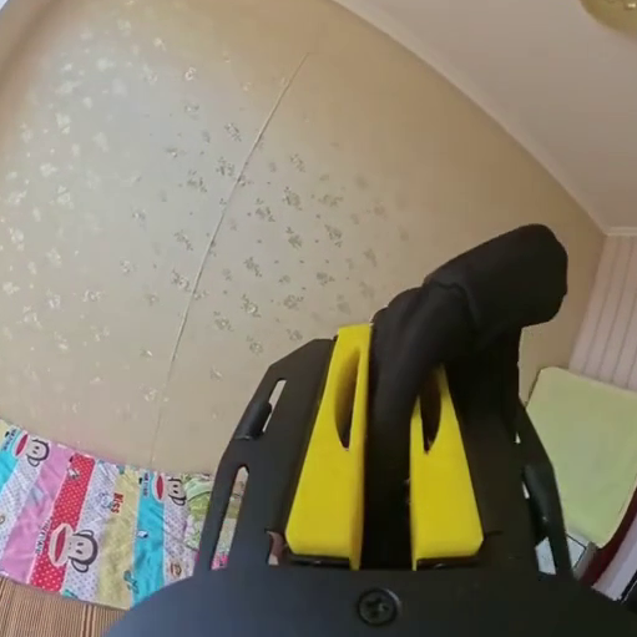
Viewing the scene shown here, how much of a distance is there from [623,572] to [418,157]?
3.425 metres

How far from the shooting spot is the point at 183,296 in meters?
1.752

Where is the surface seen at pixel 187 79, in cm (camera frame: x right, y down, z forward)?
(-73.4, -121.8, 155.3)

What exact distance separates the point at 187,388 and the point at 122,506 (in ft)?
2.261

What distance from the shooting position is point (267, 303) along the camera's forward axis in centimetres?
190.0

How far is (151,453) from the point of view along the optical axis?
5.861 feet

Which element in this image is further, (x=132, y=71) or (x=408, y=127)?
(x=408, y=127)

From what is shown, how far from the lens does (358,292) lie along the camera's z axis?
6.768 feet

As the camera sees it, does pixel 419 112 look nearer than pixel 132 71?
No

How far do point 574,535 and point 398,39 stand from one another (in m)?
3.573

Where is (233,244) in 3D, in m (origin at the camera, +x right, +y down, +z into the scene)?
(-0.443, -0.373, 1.795)

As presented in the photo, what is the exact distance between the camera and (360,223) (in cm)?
200.0

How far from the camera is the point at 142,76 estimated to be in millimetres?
1474

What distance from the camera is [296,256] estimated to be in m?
1.910

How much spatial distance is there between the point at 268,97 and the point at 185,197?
0.687 meters

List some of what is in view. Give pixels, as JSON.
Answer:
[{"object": "black pants", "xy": [483, 279]}, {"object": "colourful cartoon sheet", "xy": [39, 510]}]

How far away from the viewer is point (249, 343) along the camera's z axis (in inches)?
74.82
